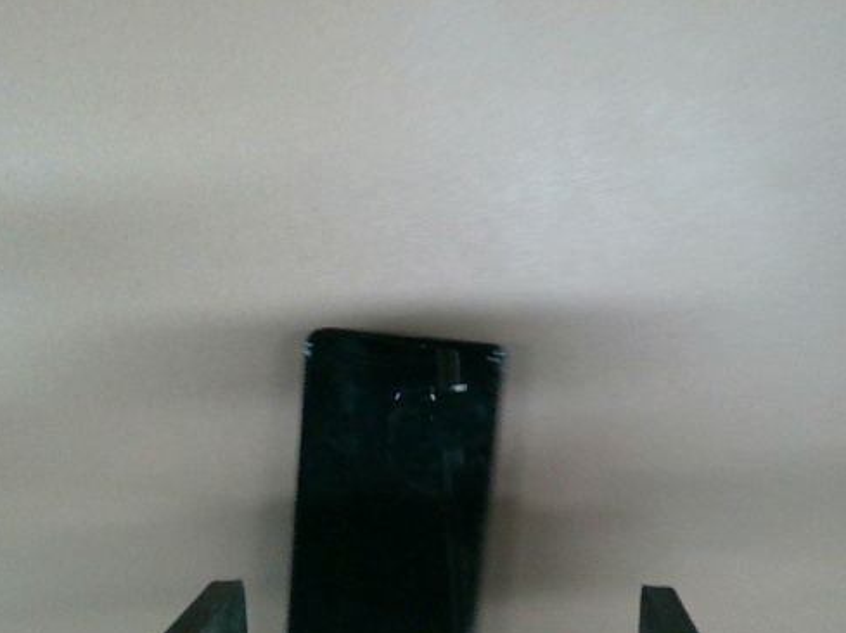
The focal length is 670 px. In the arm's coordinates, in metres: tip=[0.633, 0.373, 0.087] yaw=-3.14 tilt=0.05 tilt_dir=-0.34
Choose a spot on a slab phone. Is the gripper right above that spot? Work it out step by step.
Slab phone: pixel (390, 533)
Where the gripper would land: (470, 500)
Offset right in the picture ≈ -0.029 m
Offset up in the picture ≈ -0.011 m
Picture right, in the arm's axes = (cos(yaw), sin(yaw)) = (cos(-3.14), sin(-3.14)) = (-1.000, -0.002)
Picture up, in the arm's axes = (-sin(yaw), cos(yaw)) = (0.002, -1.000)
Move = offset right × picture right + offset up × picture up = -0.029 × (-1.000, -0.002) + (-0.011) × (0.002, -1.000) = (0.029, 0.011) m
Target = tip + move = (0.633, 0.373) + (0.029, 0.011) = (0.662, 0.384) m
Length of the move = √(0.029² + 0.011²) = 0.031 m
Lined up (within 0.02 m)? 0.031 ≥ 0.02, so no
